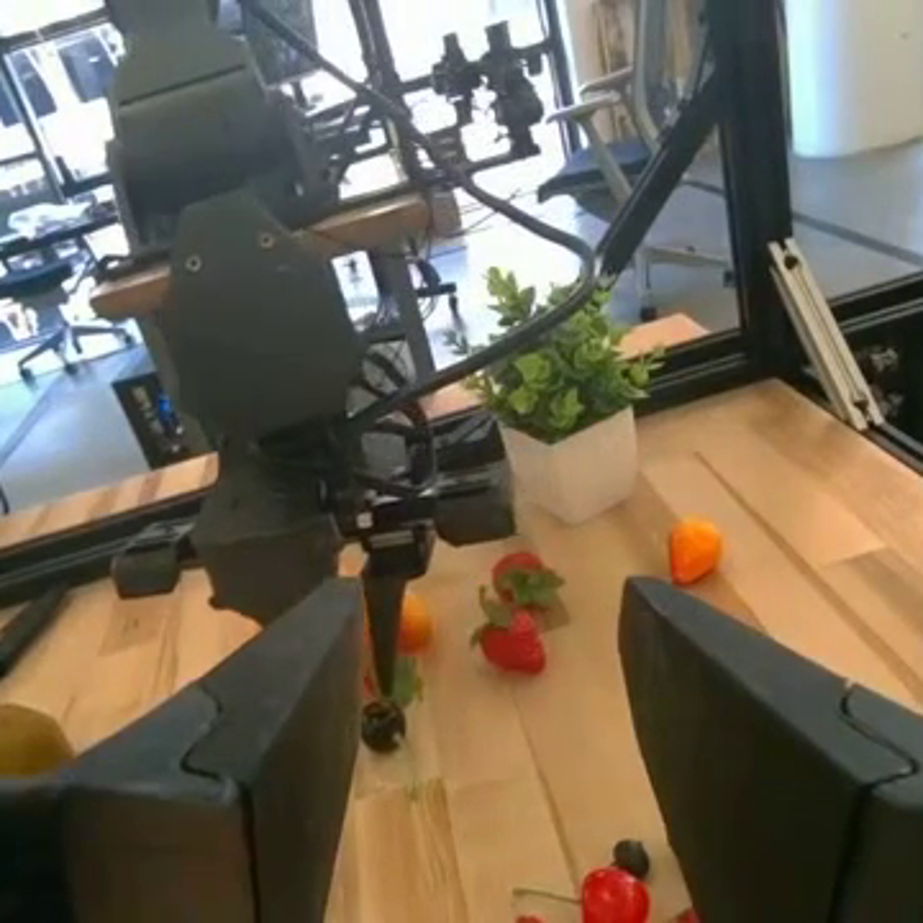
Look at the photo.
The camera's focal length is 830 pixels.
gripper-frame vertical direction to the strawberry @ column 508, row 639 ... down
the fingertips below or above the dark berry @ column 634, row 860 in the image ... above
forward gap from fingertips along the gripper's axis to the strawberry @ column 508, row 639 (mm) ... 280
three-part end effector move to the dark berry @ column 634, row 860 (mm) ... right 68, down 196 and forward 153
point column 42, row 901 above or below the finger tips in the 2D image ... below
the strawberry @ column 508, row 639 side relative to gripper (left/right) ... right
